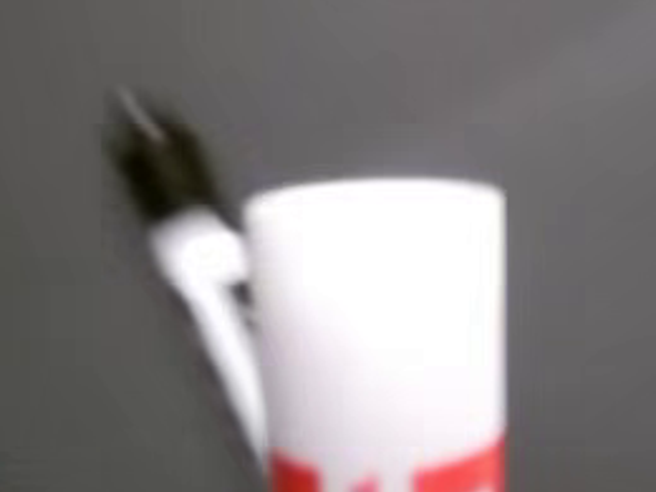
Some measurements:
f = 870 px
**Could you estimate how far pixel (531, 129) is from the camera?
A) 19.3 cm
B) 27.8 cm
C) 57.8 cm
D) 40.1 cm**
A

**Could you estimate how far pixel (107, 119) is from the camera?
A) 13.3 cm
B) 20.8 cm
C) 8.6 cm**
B

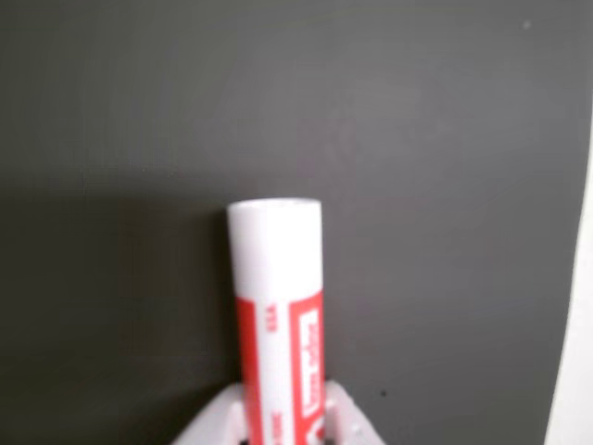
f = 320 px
**Could you estimate how far pixel (477, 326) is from the camera?
A) 14.0 cm
B) 8.4 cm**
B

**Could you estimate how far pixel (387, 34) is from the camera?
A) 6.8 cm
B) 13.4 cm**
A

